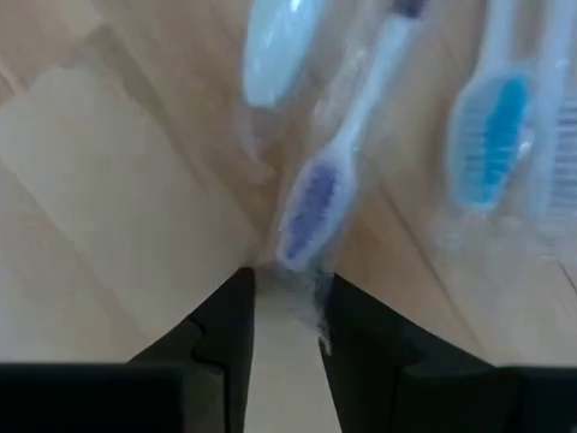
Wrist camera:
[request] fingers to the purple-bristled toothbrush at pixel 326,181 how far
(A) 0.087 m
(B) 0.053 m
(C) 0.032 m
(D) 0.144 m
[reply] C
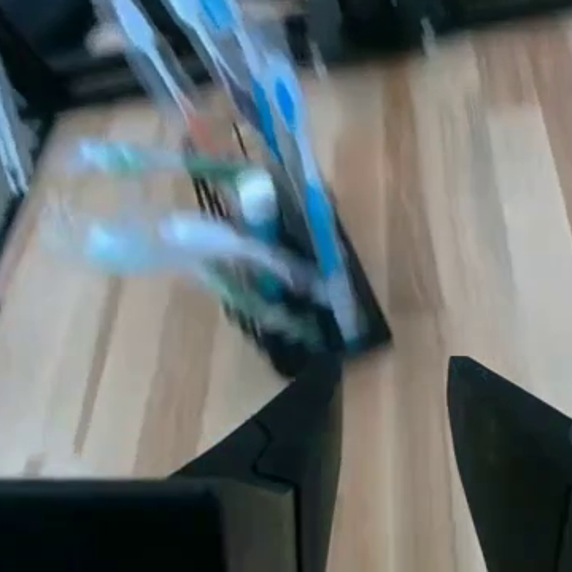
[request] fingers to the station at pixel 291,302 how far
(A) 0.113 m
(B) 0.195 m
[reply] B
